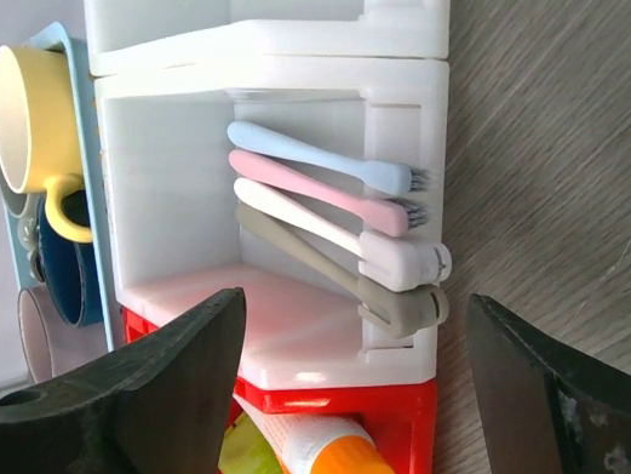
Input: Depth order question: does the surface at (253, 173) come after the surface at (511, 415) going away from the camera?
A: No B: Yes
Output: B: Yes
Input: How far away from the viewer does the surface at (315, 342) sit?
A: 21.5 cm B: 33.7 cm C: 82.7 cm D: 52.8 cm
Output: A: 21.5 cm
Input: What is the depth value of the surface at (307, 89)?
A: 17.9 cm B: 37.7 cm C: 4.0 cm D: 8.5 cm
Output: A: 17.9 cm
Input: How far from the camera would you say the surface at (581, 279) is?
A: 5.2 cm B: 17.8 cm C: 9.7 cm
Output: B: 17.8 cm
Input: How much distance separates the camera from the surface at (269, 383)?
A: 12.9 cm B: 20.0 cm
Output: B: 20.0 cm
